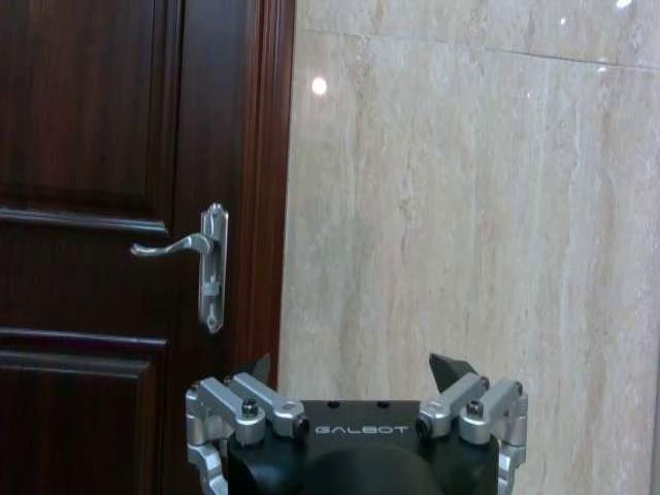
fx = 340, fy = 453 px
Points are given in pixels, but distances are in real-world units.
distance from the spot at pixel (x=56, y=175) to the spot at pixel (x=426, y=220) is roughly 0.563 metres
The range from the camera to the spot at pixel (x=424, y=65) is 0.433 metres.
Measured from the camera, the spot at pixel (x=357, y=239) is 0.433 metres away.
The depth at the spot at pixel (x=4, y=426) is 0.521 metres.
From where the picture was taken, the spot at pixel (x=426, y=220) is about 0.436 metres away.
The depth at the spot at pixel (x=56, y=175) is 0.517 metres.
